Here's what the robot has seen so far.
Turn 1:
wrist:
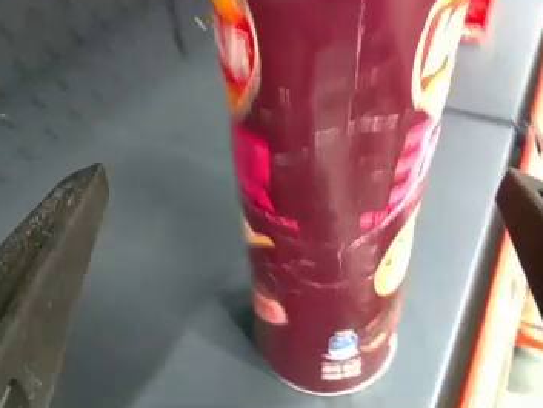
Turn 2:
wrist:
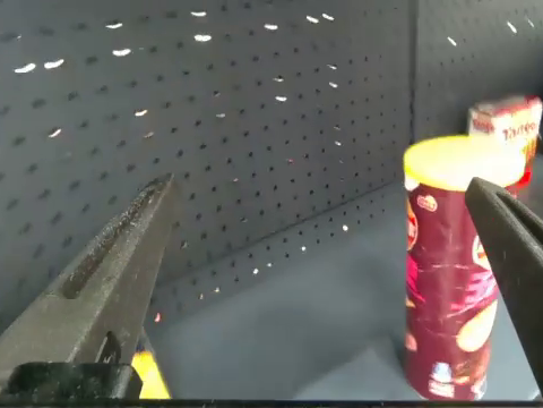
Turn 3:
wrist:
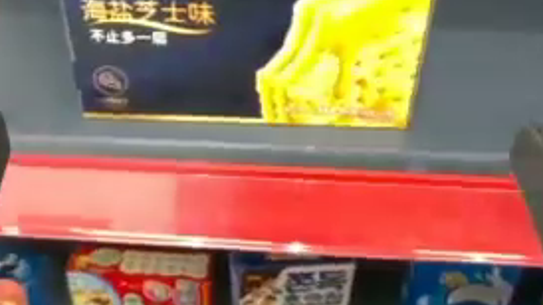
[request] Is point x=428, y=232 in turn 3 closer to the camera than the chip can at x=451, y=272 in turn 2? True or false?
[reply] False.
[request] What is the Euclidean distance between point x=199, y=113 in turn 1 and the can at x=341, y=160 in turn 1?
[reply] 25.6 cm.
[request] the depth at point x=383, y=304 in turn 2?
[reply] 39.9 cm.
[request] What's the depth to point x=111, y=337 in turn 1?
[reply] 23.7 cm.
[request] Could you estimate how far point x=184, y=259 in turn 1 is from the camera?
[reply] 27.0 cm.
